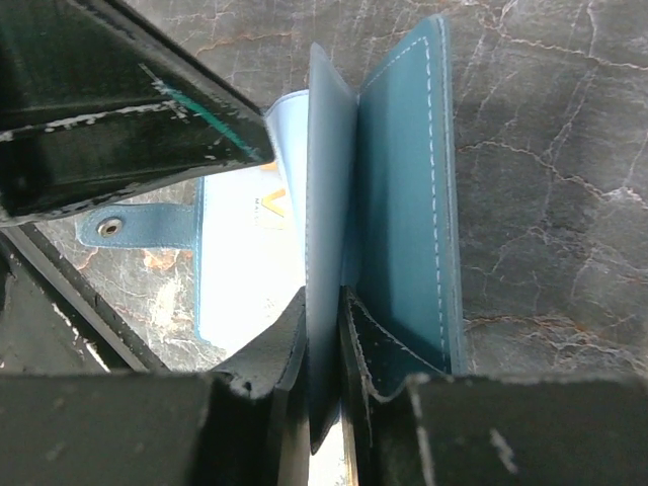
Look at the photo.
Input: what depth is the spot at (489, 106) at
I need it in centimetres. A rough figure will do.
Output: 13 cm
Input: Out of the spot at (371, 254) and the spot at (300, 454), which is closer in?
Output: the spot at (300, 454)
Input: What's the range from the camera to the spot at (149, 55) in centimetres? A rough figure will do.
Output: 12 cm
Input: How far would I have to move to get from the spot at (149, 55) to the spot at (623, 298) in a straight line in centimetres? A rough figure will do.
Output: 14 cm
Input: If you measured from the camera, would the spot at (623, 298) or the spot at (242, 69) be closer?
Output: the spot at (623, 298)
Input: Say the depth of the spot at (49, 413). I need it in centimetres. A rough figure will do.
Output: 3 cm
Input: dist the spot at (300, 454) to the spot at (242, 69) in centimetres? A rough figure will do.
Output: 17 cm
